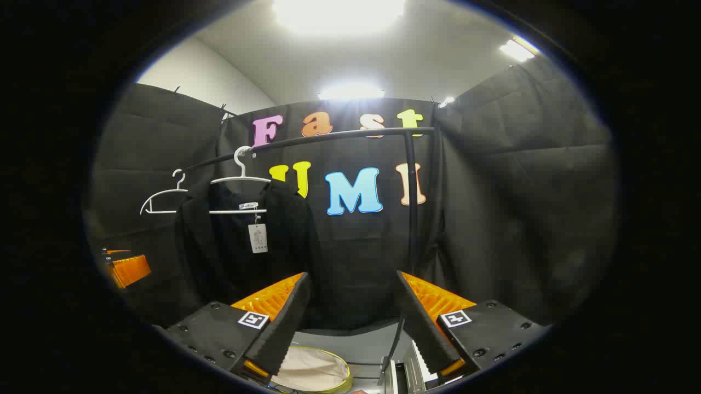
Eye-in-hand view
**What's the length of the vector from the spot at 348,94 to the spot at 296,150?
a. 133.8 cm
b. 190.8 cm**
b

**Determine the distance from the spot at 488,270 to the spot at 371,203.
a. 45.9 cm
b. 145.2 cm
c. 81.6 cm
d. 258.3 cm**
c

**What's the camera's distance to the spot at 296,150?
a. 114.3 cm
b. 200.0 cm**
a

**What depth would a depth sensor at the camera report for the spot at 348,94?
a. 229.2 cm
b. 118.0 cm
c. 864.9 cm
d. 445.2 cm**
a

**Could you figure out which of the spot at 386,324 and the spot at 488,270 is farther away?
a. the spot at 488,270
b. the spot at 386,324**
b

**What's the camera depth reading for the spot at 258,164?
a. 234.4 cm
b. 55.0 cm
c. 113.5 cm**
c

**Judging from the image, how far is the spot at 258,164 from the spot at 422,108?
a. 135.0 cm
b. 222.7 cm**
a

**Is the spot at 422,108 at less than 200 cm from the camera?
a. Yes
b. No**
a

